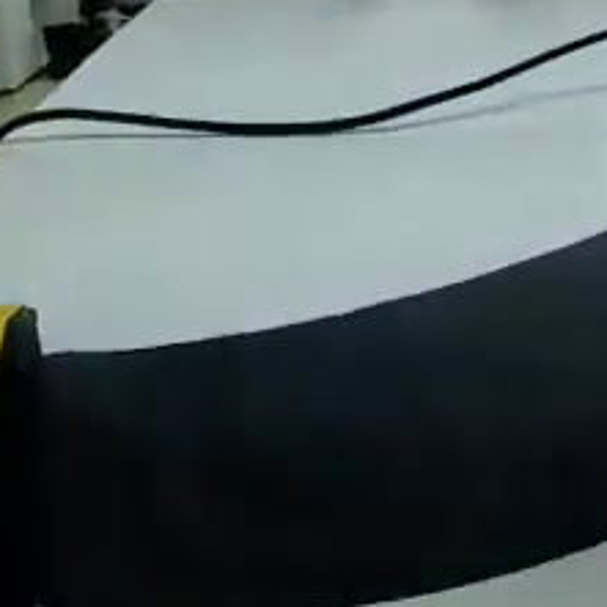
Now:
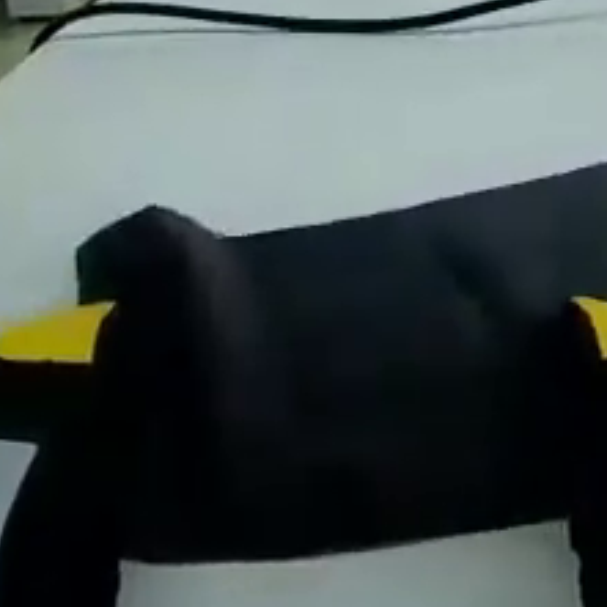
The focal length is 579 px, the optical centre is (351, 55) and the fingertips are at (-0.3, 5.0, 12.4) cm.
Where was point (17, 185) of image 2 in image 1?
out of view
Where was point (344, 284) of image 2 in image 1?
[286, 386]
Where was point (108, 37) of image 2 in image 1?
[58, 141]
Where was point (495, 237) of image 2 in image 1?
[423, 339]
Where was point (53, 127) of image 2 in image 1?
[8, 238]
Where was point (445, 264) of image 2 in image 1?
[377, 365]
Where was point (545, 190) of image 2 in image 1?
[471, 291]
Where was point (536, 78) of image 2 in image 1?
[465, 175]
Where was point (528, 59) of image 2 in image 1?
[462, 149]
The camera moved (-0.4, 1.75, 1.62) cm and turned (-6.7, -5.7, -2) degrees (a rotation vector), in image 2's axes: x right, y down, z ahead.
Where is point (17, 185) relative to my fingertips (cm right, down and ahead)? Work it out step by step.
Match in image 1: out of view, so can't triangulate
Depth ≈ 17.1 cm
Right of the camera ≈ -11.4 cm
Down from the camera ≈ 4.5 cm
Offset = (right, down, depth) − fingertips = (-11.4, 4.5, 17.1) − (-0.3, 5.0, 12.4) = (-11.1, -0.5, 4.7) cm
Between the fingers? no
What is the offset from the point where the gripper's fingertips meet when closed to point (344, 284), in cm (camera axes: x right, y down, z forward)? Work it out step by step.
Match in image 1: (286, 386)
Lens distortion: too large to triangulate
Depth ≈ 13.2 cm
Right of the camera ≈ -0.2 cm
Down from the camera ≈ 5.5 cm
Offset = (right, down, depth) − fingertips = (-0.2, 5.5, 13.2) − (-0.3, 5.0, 12.4) = (0.1, 0.5, 0.8) cm
Between the fingers? maybe
